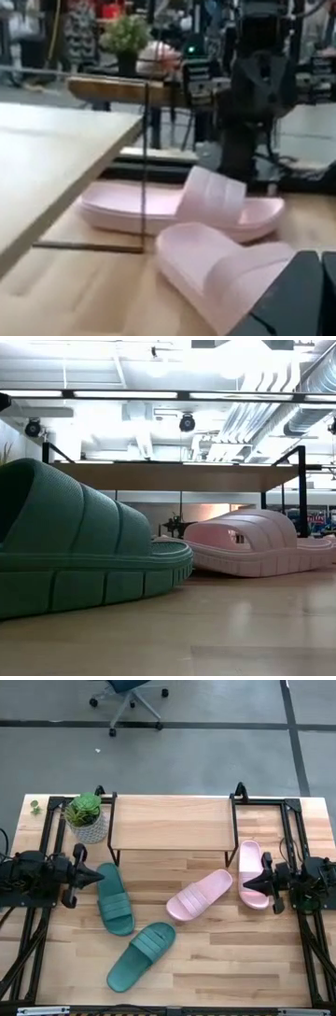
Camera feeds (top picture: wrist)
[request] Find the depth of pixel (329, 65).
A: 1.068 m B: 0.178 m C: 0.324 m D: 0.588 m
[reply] D
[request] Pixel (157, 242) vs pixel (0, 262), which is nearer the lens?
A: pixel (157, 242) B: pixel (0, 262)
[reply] B
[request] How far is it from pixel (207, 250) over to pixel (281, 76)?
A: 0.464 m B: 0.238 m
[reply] B
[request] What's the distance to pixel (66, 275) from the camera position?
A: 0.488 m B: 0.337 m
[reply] A
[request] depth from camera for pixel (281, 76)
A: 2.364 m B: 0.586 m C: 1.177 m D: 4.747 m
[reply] B
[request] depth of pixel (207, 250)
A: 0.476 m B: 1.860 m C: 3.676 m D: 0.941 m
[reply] A
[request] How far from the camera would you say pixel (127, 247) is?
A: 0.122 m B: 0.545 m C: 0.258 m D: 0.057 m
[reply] B
